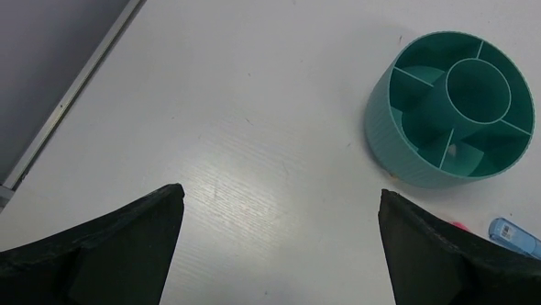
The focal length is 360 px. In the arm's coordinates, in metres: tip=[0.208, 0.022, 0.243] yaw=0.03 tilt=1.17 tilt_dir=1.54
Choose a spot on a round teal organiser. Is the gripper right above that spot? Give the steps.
Round teal organiser: pixel (449, 115)
Going straight down, the gripper lands at: (255, 233)
Gap right in the image ≈ 0.164 m
Gap up in the image ≈ 0.098 m
Image right, in the arm's axes = (cos(yaw), sin(yaw)) = (cos(0.03), sin(0.03)) = (1.000, 0.030)
Image up, in the arm's axes = (-sin(yaw), cos(yaw)) = (-0.030, 1.000)
Move = gap right * image right + gap up * image up = 0.164 * (1.000, 0.030) + 0.098 * (-0.030, 1.000) = (0.161, 0.103) m
New position = tip + move = (0.208, 0.022) + (0.161, 0.103) = (0.369, 0.125) m
Length of the move = sqrt(0.161^2 + 0.103^2) = 0.191 m
Lined up (within 0.02 m)? 0.191 >= 0.02, so no
